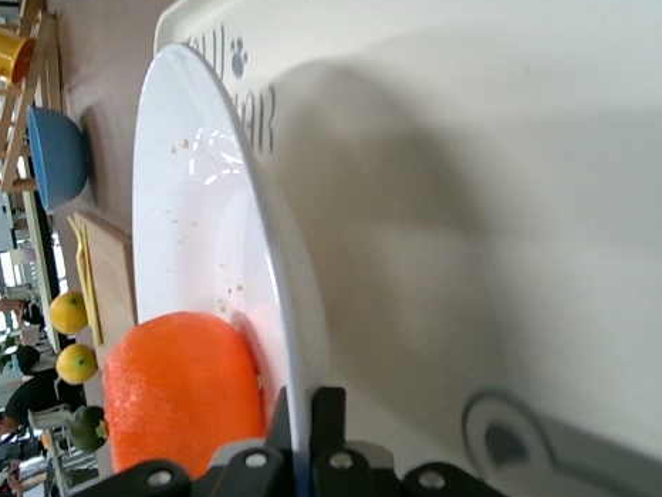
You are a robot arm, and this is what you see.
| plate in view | Yes |
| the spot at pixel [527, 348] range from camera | 15 centimetres |
